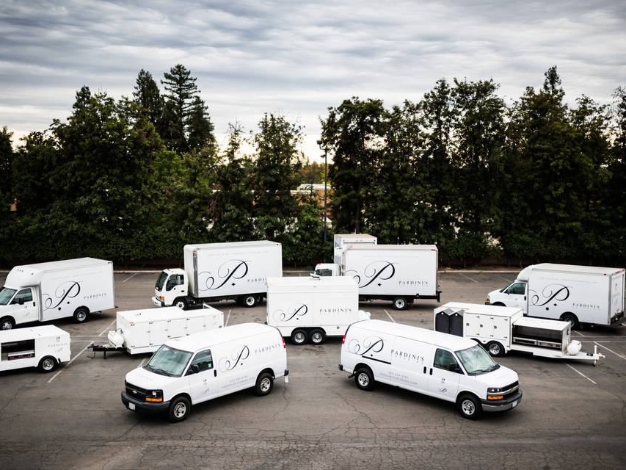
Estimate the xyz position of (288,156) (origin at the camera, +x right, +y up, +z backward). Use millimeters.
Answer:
(-1783, 5796, -41066)

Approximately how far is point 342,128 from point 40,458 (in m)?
33.9

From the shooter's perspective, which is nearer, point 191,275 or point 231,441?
point 231,441

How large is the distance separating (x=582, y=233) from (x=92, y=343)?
3591cm

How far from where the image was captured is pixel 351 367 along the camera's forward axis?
56.2ft

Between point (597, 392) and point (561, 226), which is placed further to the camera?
point (561, 226)

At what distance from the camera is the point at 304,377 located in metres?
18.1

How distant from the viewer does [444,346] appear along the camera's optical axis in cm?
1533

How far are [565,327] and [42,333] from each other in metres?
18.2

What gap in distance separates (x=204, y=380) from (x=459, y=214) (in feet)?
106

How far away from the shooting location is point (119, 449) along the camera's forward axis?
1265cm

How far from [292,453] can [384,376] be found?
4.66m

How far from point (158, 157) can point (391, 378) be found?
47.4 metres

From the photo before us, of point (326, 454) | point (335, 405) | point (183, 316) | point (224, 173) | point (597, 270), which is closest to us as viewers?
point (326, 454)

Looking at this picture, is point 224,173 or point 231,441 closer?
point 231,441

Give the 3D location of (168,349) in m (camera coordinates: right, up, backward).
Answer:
(-3.96, -3.14, -15.23)

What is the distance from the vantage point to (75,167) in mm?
39600

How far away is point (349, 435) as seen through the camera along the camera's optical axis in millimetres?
13576

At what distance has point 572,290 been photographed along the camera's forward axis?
24.7m

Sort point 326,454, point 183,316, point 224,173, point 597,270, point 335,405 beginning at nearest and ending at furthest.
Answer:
point 326,454 → point 335,405 → point 183,316 → point 597,270 → point 224,173

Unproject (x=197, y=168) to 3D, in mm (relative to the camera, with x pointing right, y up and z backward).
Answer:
(-9183, 5258, -44103)

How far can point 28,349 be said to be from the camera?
18.0m

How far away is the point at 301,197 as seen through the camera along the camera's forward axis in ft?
140
